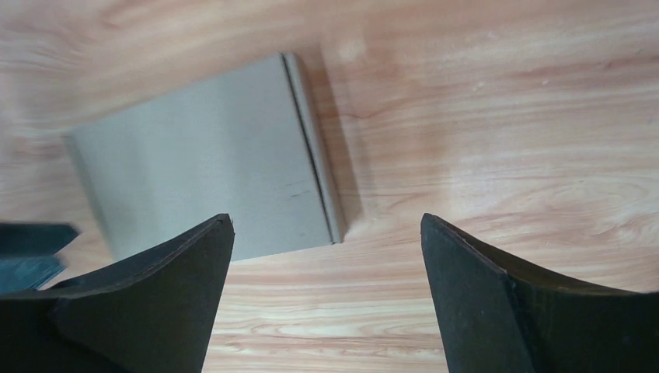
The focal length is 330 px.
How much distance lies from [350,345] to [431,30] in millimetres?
250

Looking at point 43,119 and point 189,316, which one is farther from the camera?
point 43,119

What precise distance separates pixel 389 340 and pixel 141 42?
315mm

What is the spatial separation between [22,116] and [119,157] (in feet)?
0.47

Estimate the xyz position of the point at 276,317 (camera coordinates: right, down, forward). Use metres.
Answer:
(-0.044, 0.118, 0.294)

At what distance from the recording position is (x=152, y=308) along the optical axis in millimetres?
83

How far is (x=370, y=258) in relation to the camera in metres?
0.26

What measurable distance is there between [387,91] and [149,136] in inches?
7.03

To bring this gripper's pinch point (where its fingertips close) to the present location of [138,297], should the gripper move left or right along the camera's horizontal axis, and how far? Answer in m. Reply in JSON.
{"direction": "left", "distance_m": 0.038}

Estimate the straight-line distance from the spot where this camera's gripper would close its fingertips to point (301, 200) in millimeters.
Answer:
86

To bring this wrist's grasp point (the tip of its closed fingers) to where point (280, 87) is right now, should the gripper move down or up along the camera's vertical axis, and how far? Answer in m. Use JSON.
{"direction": "up", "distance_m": 0.083}

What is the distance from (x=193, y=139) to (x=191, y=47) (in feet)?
0.25

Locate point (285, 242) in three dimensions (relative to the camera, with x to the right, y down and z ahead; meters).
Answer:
(-0.030, 0.042, 0.244)

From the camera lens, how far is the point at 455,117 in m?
0.22

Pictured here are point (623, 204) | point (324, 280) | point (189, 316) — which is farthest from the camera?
point (324, 280)

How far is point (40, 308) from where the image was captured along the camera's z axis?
51mm

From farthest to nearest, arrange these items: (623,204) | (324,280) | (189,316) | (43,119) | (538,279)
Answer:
(43,119) → (324,280) → (623,204) → (189,316) → (538,279)

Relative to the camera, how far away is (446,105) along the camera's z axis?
8.75 inches

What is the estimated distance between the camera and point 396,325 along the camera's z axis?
0.27 meters

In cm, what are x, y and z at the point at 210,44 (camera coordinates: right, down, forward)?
(-8.8, -10.7, 25.2)

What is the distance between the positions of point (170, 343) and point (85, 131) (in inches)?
9.63

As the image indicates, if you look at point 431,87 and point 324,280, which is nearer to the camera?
point 431,87

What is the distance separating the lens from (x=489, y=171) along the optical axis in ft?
0.74

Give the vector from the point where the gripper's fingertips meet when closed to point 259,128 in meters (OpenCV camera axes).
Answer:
(-0.040, -0.056, 0.080)

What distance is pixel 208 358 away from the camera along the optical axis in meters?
0.33

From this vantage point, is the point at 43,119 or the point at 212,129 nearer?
the point at 212,129

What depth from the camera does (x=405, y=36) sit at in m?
0.22
